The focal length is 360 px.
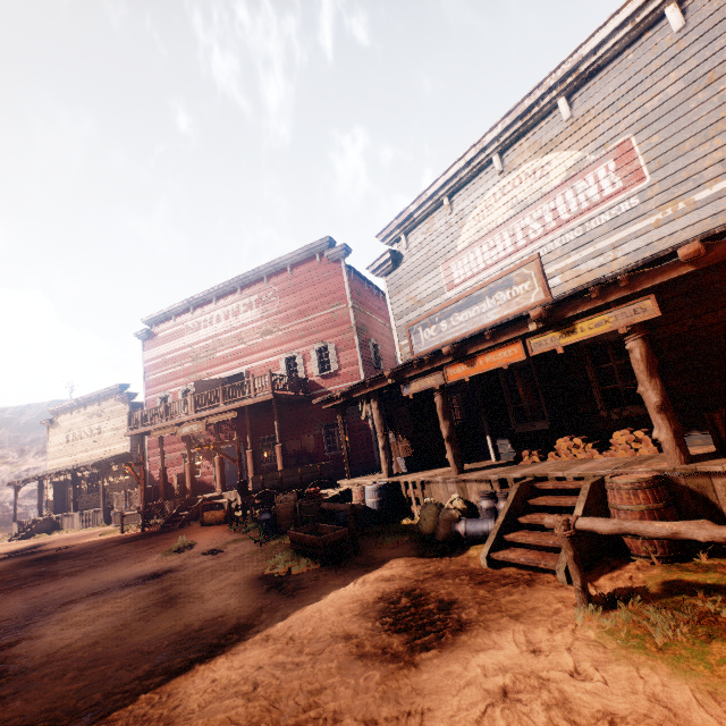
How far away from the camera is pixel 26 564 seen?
12852 mm

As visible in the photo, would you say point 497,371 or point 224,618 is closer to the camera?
point 224,618

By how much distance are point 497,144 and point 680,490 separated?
8.20 metres

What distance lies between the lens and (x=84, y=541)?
16.2m

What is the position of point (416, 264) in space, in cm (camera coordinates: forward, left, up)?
(1152, -171, 311)

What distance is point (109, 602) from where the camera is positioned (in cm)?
680

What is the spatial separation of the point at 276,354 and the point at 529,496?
52.5ft

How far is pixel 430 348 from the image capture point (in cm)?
834

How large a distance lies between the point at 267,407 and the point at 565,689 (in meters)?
17.0

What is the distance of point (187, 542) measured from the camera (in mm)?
10773

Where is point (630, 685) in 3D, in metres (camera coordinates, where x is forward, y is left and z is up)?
(2.67, -1.96, -2.37)

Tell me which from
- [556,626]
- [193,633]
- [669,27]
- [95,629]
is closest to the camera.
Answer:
[556,626]

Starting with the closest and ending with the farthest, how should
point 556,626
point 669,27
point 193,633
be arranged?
point 556,626, point 193,633, point 669,27

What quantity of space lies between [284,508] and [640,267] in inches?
376

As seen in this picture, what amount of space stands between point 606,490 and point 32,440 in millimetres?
86017

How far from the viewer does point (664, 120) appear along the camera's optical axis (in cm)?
644

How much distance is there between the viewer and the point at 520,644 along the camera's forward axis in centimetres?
338

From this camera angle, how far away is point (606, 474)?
5.57 metres

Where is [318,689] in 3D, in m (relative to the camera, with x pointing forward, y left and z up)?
(3.26, 0.40, -2.93)

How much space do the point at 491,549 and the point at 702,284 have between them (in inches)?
220

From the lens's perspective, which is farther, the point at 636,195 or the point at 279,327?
the point at 279,327

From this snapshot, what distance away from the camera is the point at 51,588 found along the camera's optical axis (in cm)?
873

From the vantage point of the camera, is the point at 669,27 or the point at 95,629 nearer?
the point at 95,629
